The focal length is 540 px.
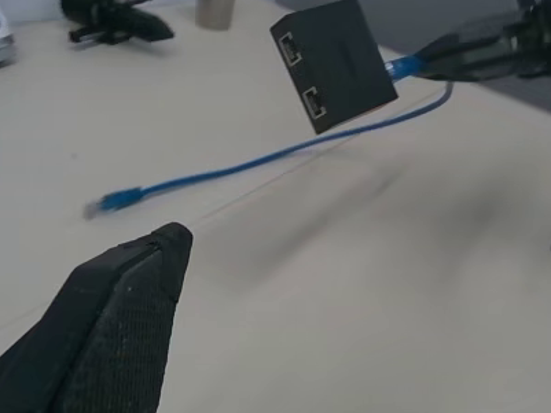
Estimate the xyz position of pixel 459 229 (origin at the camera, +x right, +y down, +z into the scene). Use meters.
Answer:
(0.146, 0.019, 0.417)

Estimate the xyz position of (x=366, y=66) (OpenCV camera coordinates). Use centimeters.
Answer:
(5.0, -7.7, 29.1)

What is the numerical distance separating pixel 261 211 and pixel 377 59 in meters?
0.153

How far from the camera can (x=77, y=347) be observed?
0.065 m

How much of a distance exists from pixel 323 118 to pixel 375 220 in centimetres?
16.0

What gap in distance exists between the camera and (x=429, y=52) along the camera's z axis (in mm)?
320

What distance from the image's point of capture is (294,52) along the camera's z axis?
275 mm

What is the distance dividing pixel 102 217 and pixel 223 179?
0.104 m

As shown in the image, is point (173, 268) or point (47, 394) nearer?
point (47, 394)

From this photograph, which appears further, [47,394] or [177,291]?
[177,291]

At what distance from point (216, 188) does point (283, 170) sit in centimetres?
6.6

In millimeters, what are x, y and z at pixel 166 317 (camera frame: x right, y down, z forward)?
(-18, 19, 94)

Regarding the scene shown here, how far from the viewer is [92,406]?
0.216 ft

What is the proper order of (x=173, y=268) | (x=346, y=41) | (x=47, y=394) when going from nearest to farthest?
(x=47, y=394), (x=173, y=268), (x=346, y=41)

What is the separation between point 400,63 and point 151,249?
258mm

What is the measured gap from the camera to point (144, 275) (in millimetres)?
83

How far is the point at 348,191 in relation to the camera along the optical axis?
0.446m

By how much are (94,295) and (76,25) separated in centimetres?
67.3

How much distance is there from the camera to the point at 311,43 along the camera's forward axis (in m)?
0.276

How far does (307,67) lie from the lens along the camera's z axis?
0.898ft

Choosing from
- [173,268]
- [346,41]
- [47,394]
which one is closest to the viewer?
[47,394]

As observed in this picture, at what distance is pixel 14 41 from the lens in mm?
606
